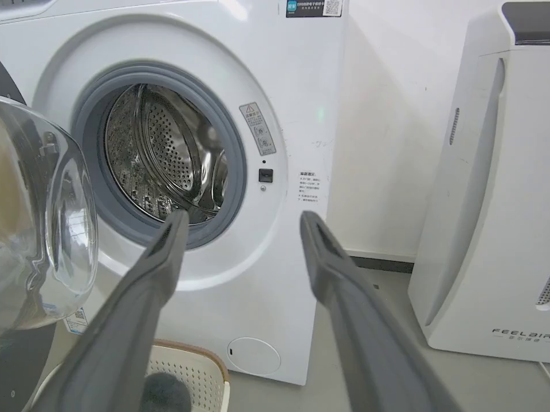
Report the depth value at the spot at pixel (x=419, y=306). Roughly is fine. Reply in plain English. The spot at pixel (x=419, y=306) appears at a camera distance of 81 cm.
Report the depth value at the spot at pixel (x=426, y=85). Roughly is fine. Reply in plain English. The spot at pixel (x=426, y=85) appears at a camera distance of 81 cm.
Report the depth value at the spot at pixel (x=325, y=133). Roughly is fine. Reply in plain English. The spot at pixel (x=325, y=133) appears at a camera distance of 40 cm.
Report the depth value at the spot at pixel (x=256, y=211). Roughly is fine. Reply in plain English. The spot at pixel (x=256, y=211) appears at a camera distance of 48 cm.
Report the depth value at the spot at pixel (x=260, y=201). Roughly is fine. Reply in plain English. The spot at pixel (x=260, y=201) appears at a camera distance of 47 cm.
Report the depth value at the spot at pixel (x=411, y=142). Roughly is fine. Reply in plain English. The spot at pixel (x=411, y=142) appears at a camera distance of 87 cm.
